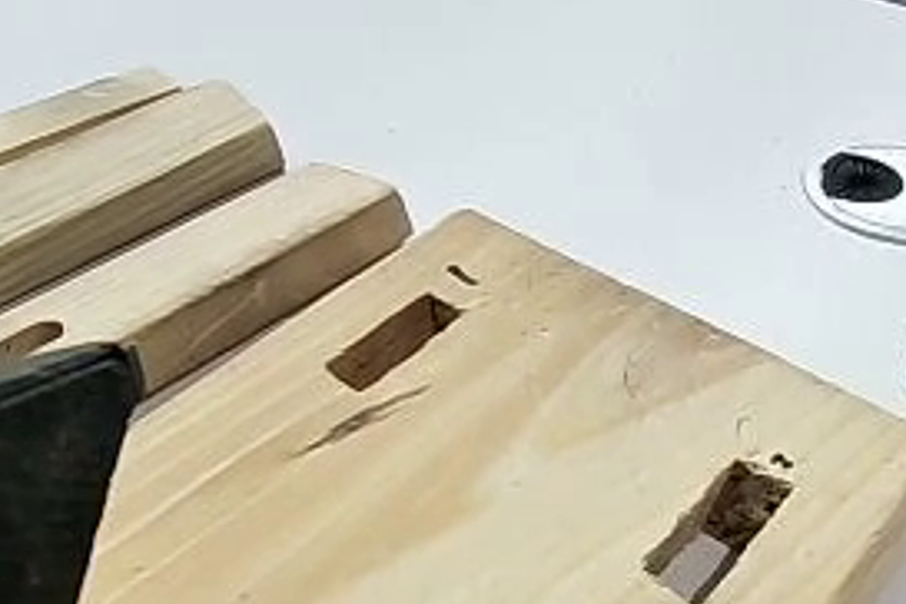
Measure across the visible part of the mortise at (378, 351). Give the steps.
Physical span ≈ 3.3 cm
Endpoints: (341, 379), (446, 303)
Span in pixels = sqrt((446 - 341)^2 + (379 - 303)^2) = 130 px
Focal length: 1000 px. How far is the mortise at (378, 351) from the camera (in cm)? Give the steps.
Distance = focal length * physical span / span in pixels = 1000 * 3.3 / 130 = 25.4 cm
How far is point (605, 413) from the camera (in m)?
0.217
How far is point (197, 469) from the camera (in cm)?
20.8
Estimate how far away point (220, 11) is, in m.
0.441
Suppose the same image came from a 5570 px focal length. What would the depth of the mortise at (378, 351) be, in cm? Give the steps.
Distance = focal length * physical span / span in pixels = 5570 * 3.3 / 130 = 141.4 cm
